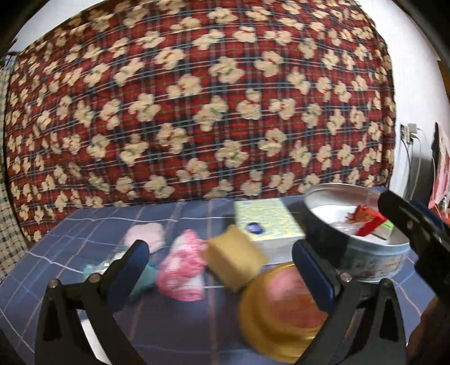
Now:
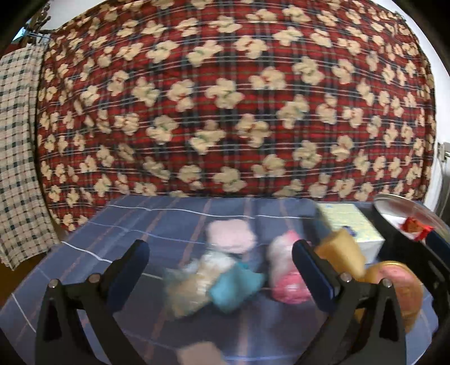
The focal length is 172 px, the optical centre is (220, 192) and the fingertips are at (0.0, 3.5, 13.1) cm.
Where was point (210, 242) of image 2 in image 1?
[125, 243]
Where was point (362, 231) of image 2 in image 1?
[274, 227]
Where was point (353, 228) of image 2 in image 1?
[262, 225]
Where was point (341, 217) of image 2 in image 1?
[254, 213]
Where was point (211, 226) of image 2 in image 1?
[129, 230]
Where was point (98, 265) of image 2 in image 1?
[49, 267]
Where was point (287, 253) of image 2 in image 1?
[175, 252]
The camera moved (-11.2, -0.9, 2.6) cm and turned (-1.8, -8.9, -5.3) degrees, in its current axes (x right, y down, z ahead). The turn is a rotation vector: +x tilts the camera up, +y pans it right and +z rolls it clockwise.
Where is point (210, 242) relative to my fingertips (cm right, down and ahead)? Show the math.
Same point in image 1: (125, 243)
Lens distortion: too large to triangulate
Estimated depth ≈ 24.4 cm
Right of the camera ≈ -1.4 cm
Down from the camera ≈ 7.3 cm
Offset = (right, down, depth) - fingertips = (-1.4, 7.3, 24.4) - (0.0, 3.5, 13.1) = (-1.4, 3.8, 11.3) cm
Between the fingers? no
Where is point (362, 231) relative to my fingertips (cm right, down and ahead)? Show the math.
Same point in image 1: (274, 227)
Lens distortion: too large to triangulate
Estimated depth ≈ 19.1 cm
Right of the camera ≈ 21.8 cm
Down from the camera ≈ 6.1 cm
Offset = (right, down, depth) - fingertips = (21.8, 6.1, 19.1) - (0.0, 3.5, 13.1) = (21.8, 2.6, 6.0) cm
Between the fingers? no
